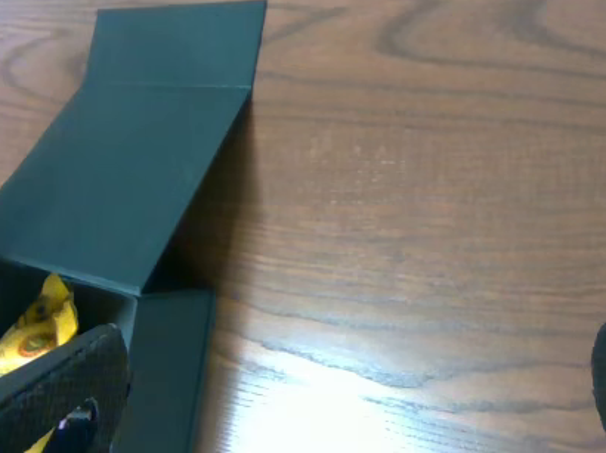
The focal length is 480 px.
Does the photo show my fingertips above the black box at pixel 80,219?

no

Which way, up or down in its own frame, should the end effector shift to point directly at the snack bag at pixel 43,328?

down

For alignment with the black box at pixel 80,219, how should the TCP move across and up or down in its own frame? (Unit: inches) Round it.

left 8 in, down 4 in

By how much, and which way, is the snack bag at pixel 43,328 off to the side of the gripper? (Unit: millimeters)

left 263 mm

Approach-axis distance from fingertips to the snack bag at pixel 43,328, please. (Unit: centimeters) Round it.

24 cm

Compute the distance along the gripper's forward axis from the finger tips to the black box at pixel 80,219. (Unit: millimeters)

245 mm

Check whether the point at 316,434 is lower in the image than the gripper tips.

yes

